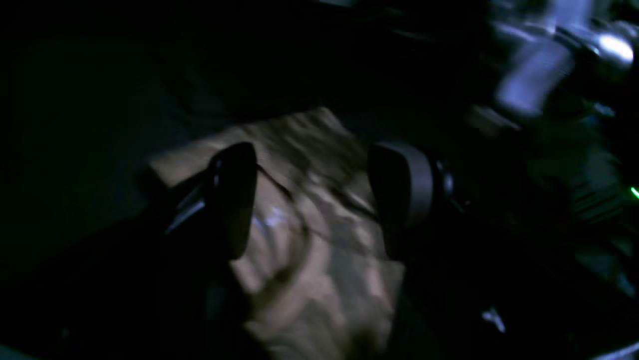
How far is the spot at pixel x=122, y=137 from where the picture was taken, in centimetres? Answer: 23.0 centimetres.
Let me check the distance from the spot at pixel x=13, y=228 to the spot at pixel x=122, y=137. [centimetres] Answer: 9.4 centimetres.
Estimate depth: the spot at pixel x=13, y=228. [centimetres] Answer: 17.5 centimetres.
